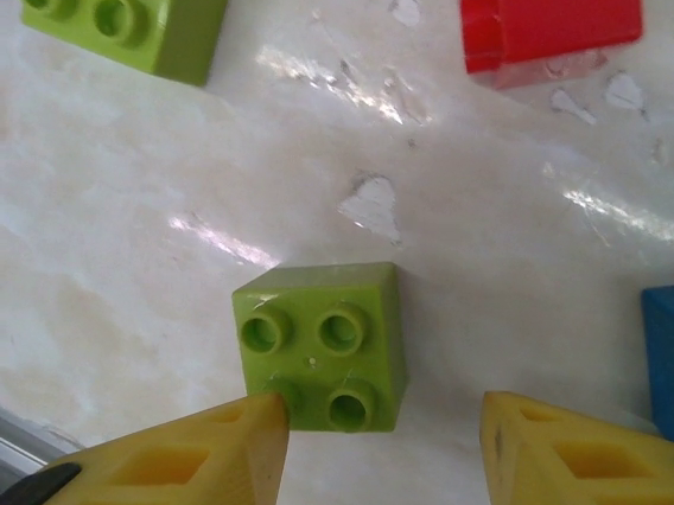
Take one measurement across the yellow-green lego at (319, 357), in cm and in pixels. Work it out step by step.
Actual size ≈ 3.5 cm
Opposite edges: (315, 267), (324, 430)
Apparent size = √((324 - 315)² + (430 - 267)²) = 163 px
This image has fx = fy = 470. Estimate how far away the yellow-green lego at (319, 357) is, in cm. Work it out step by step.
Depth = focal length · actual size / apparent size = 470 · 3.5 / 163 = 10.1 cm
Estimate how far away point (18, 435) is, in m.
0.138
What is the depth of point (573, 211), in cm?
9.9
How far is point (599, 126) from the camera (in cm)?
9.5
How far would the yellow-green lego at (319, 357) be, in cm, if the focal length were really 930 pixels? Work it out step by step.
Depth = focal length · actual size / apparent size = 930 · 3.5 / 163 = 20.0 cm
